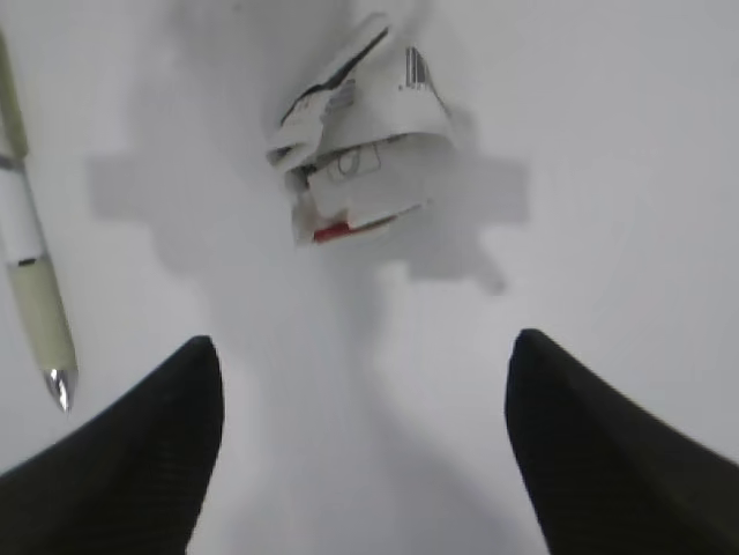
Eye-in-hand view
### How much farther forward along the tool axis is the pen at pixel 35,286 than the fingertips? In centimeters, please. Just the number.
7.2

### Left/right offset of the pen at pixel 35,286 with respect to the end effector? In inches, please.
left: 4.3

